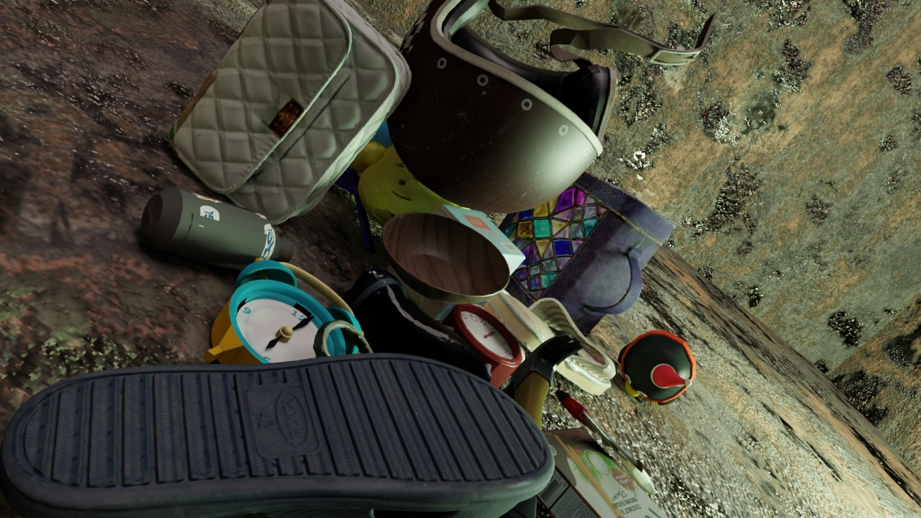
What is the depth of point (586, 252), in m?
0.820
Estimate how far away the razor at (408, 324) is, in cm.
55.5
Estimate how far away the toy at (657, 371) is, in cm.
88.0
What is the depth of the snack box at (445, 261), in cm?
69.0
